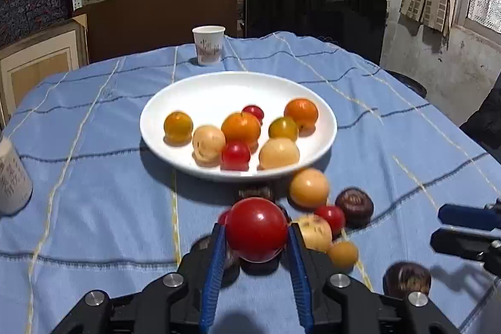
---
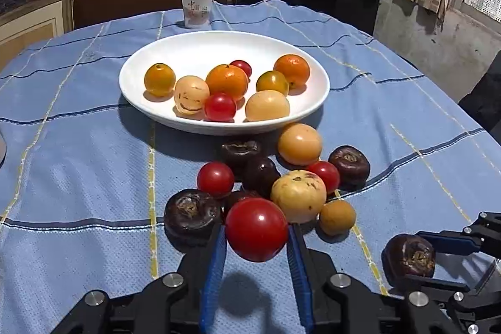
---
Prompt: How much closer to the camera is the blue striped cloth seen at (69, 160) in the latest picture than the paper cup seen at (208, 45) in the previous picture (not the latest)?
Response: 29.9 centimeters.

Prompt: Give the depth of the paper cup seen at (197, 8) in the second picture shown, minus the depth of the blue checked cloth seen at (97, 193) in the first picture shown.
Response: 20.2 centimeters.

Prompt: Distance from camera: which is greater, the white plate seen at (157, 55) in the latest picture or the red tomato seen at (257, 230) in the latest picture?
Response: The white plate.

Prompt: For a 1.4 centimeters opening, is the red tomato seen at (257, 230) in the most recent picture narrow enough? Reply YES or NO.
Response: NO.

